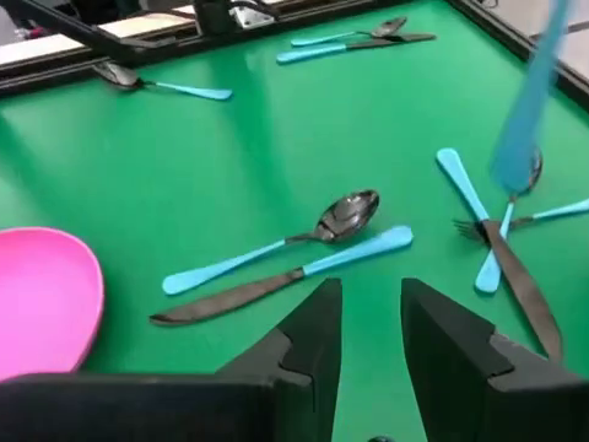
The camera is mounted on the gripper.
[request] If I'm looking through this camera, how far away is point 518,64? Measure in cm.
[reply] 48.5 centimetres.
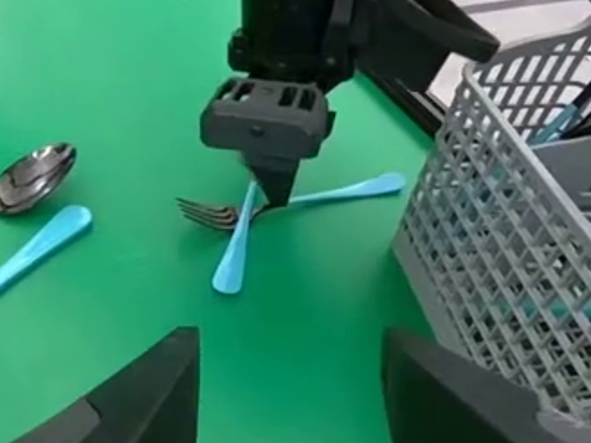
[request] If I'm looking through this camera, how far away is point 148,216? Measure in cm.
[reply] 37.6 centimetres.
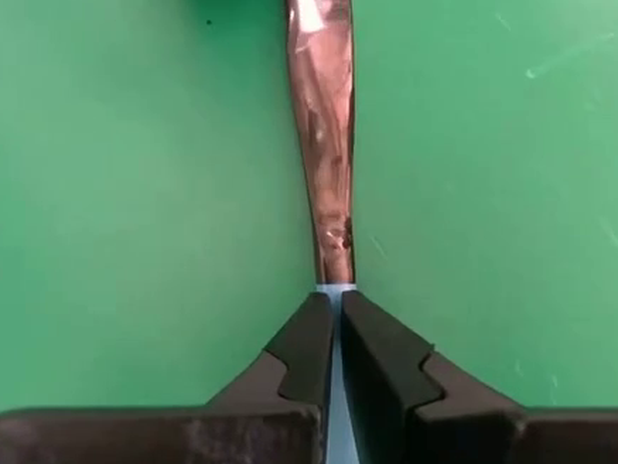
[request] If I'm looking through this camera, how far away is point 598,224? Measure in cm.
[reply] 11.8 centimetres.
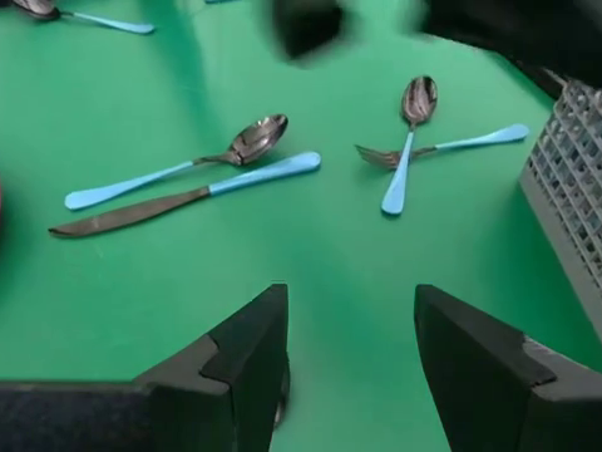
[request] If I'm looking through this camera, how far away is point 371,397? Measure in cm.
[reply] 24.6 centimetres.
